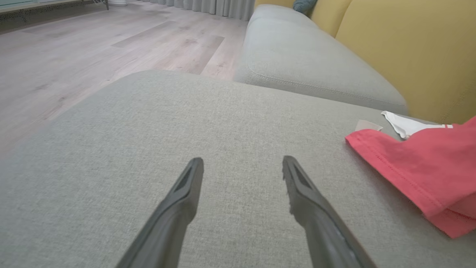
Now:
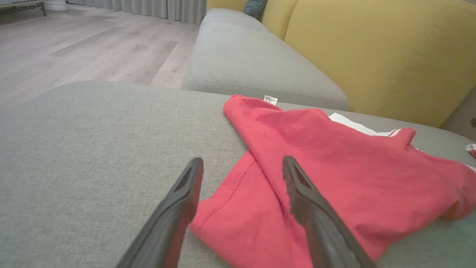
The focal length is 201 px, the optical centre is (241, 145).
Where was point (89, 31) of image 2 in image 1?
[145, 25]
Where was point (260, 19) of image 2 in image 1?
[310, 16]
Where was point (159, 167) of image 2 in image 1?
[233, 152]
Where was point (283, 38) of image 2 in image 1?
[335, 36]
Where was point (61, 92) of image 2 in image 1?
[139, 78]
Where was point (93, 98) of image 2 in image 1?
[167, 85]
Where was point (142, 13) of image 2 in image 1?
[192, 8]
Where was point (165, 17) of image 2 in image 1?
[213, 13]
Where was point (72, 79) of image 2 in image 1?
[131, 68]
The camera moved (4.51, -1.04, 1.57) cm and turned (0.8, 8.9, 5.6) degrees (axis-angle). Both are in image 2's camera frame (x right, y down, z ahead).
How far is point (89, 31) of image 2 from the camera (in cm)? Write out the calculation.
In image 1: (145, 25)
Lens distortion: too large to triangulate
Depth ≈ 186.9 cm
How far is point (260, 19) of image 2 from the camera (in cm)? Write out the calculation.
In image 1: (310, 16)
Lens distortion: small
Without the rotation = (310, 16) rotated by (-0.8, -8.9, -5.6) degrees = (264, 20)
Disparity in x = 264 − 260 = 4 px, too small to triangulate
Depth ≈ 217.1 cm
